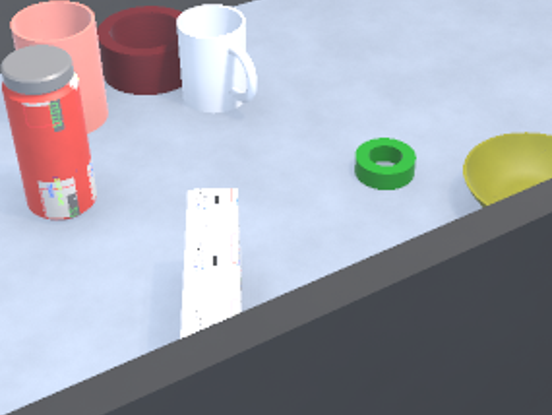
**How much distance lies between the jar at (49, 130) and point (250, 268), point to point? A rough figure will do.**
20 centimeters

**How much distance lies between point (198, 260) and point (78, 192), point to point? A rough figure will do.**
20 centimeters

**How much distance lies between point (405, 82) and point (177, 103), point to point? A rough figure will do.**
24 centimeters

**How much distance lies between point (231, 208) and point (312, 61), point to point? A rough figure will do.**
38 centimeters

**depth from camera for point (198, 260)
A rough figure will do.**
75 centimeters

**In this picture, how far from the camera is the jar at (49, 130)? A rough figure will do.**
85 centimeters

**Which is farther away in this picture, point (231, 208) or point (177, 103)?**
Point (177, 103)

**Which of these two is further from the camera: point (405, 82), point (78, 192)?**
Point (405, 82)

